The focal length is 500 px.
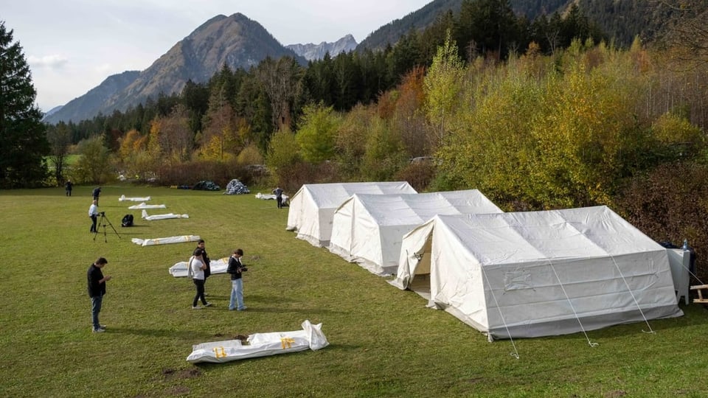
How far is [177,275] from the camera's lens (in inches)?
634

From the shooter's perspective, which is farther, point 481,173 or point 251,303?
point 481,173

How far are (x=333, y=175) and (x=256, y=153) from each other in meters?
23.7

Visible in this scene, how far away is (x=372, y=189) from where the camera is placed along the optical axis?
25.2m

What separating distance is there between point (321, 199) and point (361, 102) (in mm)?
54262

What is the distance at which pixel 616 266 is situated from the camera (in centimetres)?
1190

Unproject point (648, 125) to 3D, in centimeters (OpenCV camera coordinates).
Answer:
(1306, -325, 2222)

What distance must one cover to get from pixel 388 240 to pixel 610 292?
728 centimetres

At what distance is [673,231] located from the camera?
630 inches

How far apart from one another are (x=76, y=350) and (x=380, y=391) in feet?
20.5

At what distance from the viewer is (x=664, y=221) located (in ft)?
55.1

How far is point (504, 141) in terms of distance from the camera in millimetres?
24109

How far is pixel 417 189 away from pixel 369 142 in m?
9.95

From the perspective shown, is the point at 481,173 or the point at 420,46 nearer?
the point at 481,173

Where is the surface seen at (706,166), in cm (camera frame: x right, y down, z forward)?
(1172, -107, 1669)

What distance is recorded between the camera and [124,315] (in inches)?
481

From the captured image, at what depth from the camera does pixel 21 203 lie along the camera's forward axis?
38.5 meters

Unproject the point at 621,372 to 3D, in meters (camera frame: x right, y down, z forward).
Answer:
(4.68, 3.04, 8.77)

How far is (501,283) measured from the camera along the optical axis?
11.0 meters

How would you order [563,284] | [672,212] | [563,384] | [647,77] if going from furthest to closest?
1. [647,77]
2. [672,212]
3. [563,284]
4. [563,384]

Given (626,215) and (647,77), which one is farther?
(647,77)

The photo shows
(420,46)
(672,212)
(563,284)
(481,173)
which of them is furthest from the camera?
(420,46)

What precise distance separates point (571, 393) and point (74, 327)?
33.9ft
